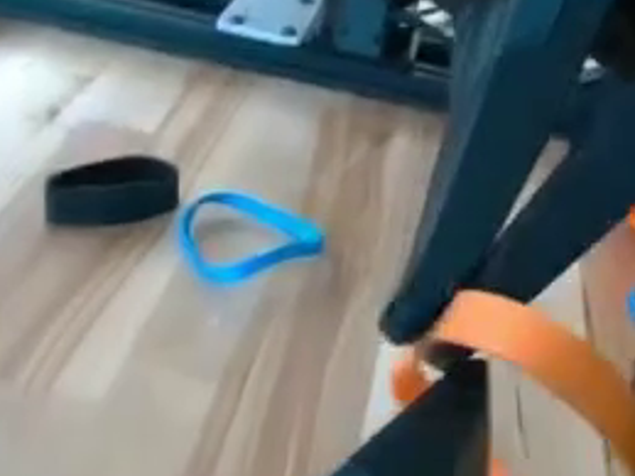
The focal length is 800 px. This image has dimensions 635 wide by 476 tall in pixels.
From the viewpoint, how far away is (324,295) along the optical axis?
0.339 meters

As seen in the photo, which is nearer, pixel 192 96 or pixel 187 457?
pixel 187 457

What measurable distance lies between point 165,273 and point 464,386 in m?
0.260

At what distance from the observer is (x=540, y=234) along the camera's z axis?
0.096 metres

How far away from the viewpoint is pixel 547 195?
0.317 feet

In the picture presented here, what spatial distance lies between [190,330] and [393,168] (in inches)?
6.11

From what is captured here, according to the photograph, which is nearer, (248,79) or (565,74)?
(565,74)

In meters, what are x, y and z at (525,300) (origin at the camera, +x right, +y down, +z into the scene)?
(0.026, 0.008, 0.096)

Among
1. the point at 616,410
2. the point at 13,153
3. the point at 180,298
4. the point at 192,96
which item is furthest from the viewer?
the point at 192,96

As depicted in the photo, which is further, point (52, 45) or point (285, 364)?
point (52, 45)

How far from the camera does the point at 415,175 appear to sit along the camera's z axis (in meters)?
0.422

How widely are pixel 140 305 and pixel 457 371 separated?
24.2 cm

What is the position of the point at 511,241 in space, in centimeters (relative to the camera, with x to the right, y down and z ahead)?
(2.4, 0.0, 9.6)

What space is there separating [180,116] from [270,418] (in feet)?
0.681

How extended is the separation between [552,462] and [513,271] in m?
0.204

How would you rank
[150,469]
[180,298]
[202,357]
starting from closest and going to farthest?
[150,469], [202,357], [180,298]

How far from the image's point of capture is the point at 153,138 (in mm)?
421

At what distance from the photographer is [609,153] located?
0.097 metres

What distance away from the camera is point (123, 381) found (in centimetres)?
29.3

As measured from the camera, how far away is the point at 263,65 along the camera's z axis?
486 millimetres

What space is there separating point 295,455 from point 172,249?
0.386ft

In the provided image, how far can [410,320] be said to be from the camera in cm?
9.7

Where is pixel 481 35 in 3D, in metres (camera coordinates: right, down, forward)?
(0.026, -0.032, 0.123)
